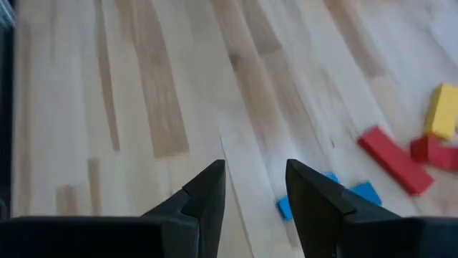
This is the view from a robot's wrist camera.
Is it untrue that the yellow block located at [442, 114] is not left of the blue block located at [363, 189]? no
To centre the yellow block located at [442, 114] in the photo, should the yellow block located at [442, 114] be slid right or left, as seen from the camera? left
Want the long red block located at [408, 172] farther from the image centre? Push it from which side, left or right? left
